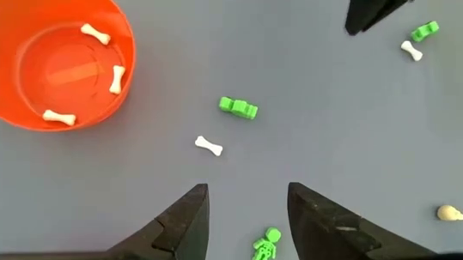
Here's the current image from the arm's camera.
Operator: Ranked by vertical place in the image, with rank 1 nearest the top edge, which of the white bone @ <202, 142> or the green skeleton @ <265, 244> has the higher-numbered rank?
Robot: the green skeleton
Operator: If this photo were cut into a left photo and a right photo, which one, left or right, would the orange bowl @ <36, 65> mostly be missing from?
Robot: right
